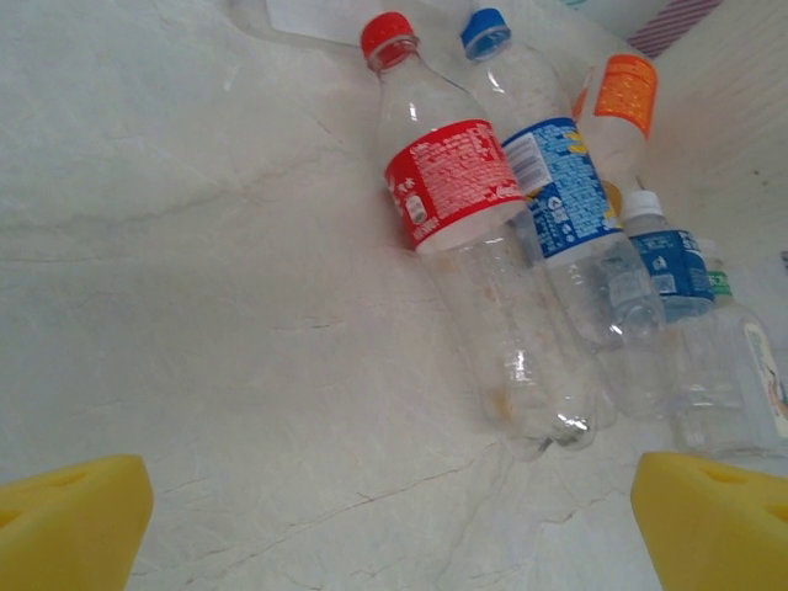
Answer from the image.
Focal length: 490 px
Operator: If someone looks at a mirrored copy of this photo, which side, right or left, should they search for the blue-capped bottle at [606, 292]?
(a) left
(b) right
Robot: a
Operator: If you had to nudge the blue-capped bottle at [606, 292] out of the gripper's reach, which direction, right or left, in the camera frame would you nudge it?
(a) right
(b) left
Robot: a
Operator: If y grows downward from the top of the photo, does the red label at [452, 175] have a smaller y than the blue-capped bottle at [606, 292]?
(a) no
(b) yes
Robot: b
